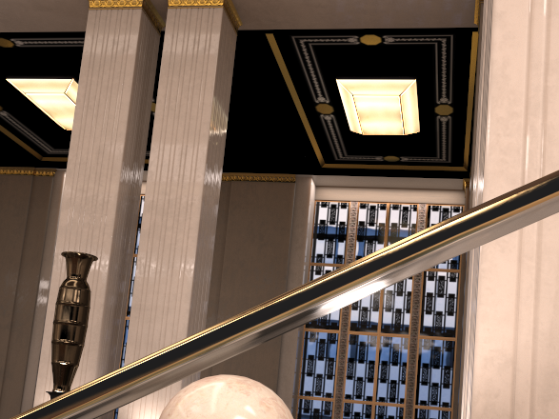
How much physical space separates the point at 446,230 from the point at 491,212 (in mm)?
106

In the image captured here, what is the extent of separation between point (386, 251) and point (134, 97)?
8.89 m

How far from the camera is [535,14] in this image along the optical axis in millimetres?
2673

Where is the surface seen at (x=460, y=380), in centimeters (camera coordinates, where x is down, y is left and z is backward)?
(177, -188, -859)

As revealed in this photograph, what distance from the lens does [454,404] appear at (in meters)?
14.9

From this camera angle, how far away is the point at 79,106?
1038 cm

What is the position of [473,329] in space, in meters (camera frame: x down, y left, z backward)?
(0.38, -0.61, -2.63)

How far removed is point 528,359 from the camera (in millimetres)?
2378

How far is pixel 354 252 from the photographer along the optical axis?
16.8 metres

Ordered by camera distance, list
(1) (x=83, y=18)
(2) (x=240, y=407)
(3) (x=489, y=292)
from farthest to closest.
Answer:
(1) (x=83, y=18) → (2) (x=240, y=407) → (3) (x=489, y=292)

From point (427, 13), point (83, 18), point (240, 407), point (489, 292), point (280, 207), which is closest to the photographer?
point (489, 292)

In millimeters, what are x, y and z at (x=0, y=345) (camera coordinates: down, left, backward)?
(2772, 5711, -16944)

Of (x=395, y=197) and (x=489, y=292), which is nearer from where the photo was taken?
(x=489, y=292)

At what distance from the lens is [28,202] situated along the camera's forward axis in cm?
1774

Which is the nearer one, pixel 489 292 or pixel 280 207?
pixel 489 292

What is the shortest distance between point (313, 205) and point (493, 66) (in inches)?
570

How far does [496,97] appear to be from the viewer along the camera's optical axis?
103 inches

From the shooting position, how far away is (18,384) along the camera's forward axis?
16.7m

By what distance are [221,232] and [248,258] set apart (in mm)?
788

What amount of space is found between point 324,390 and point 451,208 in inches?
173

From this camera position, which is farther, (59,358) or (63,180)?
(63,180)

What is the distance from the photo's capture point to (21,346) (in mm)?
16902

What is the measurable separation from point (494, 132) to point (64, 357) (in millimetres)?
6308
